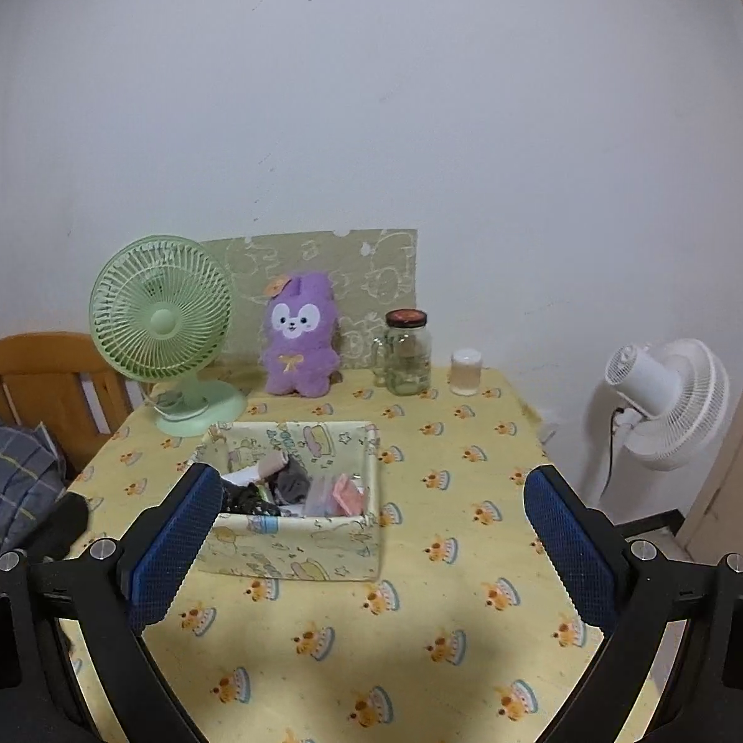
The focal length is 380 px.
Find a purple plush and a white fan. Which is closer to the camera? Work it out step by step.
Purple plush: pixel (300, 359), depth: about 66.3 cm
White fan: pixel (674, 384), depth: about 58.9 cm
Compare the depths: 58.9 < 66.3
Answer: white fan
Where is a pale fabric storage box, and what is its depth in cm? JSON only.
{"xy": [266, 547], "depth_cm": 30.7}
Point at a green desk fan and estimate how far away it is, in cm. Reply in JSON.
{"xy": [158, 312], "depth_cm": 44.7}
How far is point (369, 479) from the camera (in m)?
0.343
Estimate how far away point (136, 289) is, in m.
0.434
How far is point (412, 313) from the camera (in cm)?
65.7
